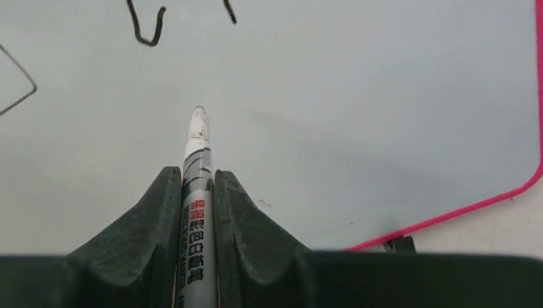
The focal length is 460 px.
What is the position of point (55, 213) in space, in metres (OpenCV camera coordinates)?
(-0.149, 0.041, 0.300)

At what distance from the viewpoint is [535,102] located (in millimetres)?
319

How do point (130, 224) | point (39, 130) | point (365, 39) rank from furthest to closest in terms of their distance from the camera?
1. point (365, 39)
2. point (39, 130)
3. point (130, 224)

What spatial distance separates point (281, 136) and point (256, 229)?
0.215 meters

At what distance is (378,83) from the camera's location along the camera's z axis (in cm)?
30.1

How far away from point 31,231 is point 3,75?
0.399ft

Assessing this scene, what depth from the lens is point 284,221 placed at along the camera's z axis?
32.3cm

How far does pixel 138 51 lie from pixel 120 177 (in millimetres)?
91

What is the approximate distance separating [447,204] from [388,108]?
0.269ft

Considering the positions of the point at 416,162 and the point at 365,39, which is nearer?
the point at 365,39

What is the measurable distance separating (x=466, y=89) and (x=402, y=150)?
56mm

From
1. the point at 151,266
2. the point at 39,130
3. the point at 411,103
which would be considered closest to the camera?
the point at 151,266

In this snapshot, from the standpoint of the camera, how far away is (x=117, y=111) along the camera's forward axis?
0.269 m

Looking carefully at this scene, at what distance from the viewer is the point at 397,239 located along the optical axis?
33.4 centimetres

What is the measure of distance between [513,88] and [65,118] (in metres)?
0.285

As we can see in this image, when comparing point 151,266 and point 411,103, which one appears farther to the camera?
point 411,103

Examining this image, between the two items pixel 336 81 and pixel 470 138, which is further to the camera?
pixel 470 138

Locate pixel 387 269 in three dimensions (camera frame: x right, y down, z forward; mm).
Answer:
(8, 8, 34)

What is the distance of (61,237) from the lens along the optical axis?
31.3cm

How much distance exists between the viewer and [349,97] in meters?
0.303

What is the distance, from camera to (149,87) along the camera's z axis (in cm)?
26.7

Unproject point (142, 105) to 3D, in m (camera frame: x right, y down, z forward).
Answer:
(-0.080, -0.030, 0.272)

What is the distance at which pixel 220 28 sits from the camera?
25.7 centimetres
